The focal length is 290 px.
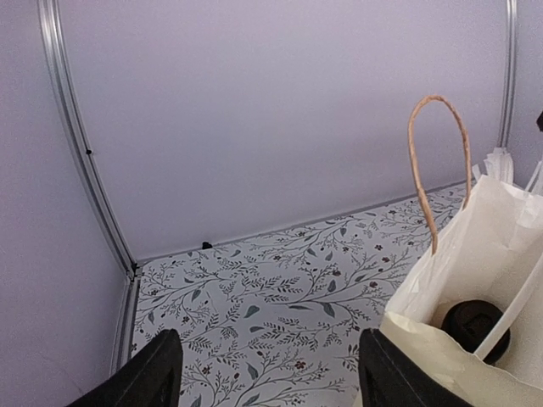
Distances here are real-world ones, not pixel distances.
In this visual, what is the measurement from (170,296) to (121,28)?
0.517m

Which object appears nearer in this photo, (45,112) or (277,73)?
(45,112)

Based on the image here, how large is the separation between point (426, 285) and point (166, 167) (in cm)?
51.4

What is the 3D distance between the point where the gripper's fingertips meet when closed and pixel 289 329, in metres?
0.369

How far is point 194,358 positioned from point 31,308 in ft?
0.826

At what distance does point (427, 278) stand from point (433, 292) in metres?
0.059

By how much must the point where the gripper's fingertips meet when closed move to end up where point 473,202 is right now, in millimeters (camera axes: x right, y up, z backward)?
(202, 49, -145)

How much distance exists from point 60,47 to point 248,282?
1.910 ft

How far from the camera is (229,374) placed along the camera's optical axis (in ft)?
1.197

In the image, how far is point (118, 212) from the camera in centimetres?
57.8

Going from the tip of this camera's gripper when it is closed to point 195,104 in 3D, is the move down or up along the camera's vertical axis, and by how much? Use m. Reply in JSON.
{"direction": "up", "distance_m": 0.233}

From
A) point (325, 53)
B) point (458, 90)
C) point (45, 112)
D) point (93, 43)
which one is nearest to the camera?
point (45, 112)

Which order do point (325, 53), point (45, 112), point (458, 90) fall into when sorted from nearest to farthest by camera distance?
point (45, 112) → point (325, 53) → point (458, 90)

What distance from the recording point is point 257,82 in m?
0.532

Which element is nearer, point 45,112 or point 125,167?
point 45,112

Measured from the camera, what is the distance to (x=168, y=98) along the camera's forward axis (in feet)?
1.654

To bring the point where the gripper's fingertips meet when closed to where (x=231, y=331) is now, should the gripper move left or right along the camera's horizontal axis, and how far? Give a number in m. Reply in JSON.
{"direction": "left", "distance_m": 0.062}

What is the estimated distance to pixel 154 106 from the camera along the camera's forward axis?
504 mm

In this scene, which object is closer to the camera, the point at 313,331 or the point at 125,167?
the point at 313,331

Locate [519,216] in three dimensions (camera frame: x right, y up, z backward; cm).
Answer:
(25.1, -1.7, -21.4)

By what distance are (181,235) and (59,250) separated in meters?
0.295

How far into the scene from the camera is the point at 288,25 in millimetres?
493

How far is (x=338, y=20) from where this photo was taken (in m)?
0.506

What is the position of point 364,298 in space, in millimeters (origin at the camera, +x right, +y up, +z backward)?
(164, -170, -461)

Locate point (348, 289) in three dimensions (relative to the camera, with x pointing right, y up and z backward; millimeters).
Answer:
(140, -160, -484)

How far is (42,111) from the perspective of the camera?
0.374 meters

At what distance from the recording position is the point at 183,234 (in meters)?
0.641
